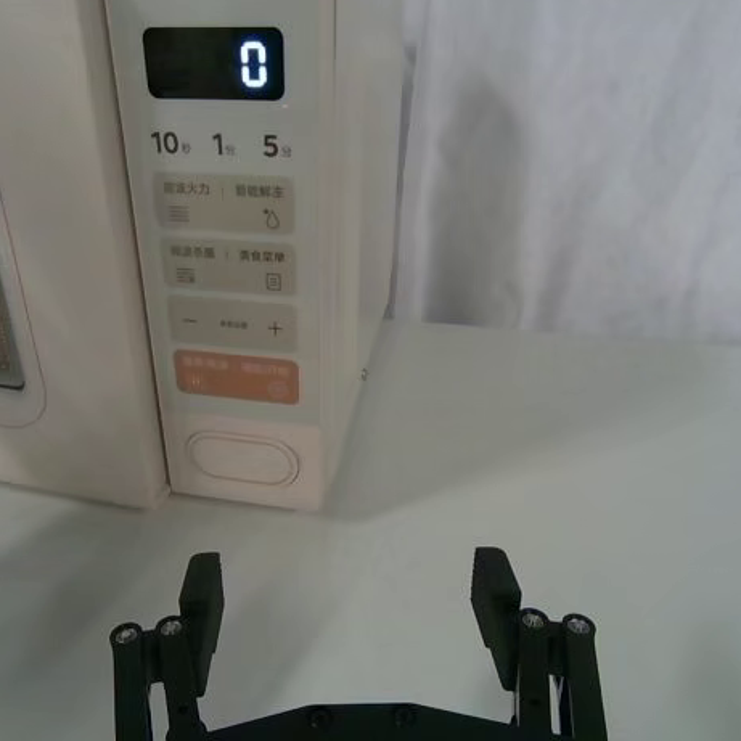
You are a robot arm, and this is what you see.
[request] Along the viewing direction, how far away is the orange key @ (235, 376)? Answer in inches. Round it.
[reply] 11 in
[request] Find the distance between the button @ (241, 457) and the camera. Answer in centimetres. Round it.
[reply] 31 cm
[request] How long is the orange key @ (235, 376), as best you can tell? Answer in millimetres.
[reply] 58 mm
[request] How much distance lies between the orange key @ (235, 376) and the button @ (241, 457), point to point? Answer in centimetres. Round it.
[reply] 5 cm
